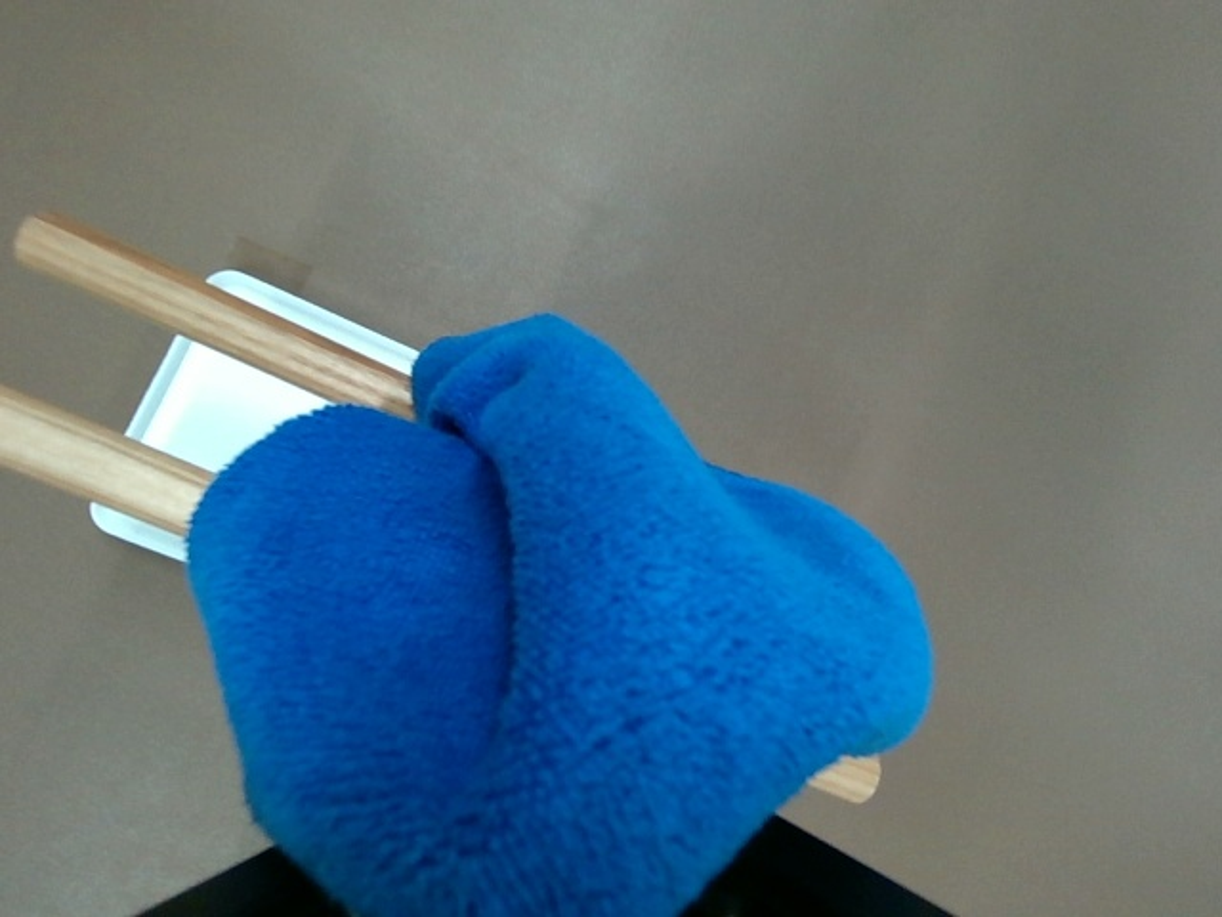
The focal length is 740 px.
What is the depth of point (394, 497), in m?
0.08
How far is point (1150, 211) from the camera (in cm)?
37.1
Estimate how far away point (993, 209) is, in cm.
35.3
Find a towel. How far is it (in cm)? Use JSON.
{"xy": [554, 650], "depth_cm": 6.7}
